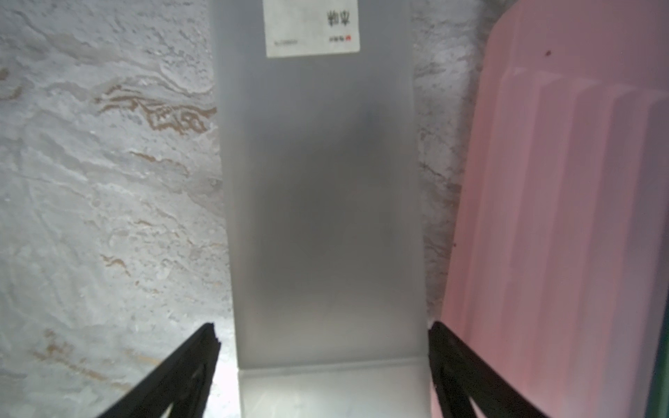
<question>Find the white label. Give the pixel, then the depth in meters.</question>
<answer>x=313, y=26, 0.087 m</answer>
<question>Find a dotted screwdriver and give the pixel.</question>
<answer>I can't tell, because I don't see any dotted screwdriver.</answer>
